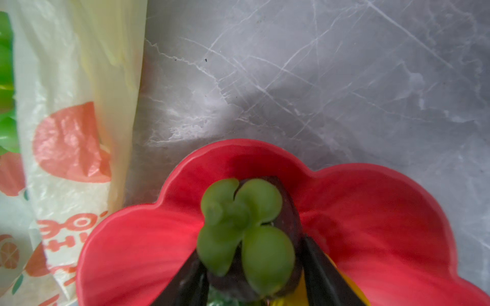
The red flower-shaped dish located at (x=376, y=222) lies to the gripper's right.
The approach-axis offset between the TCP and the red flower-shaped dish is 16 millimeters.
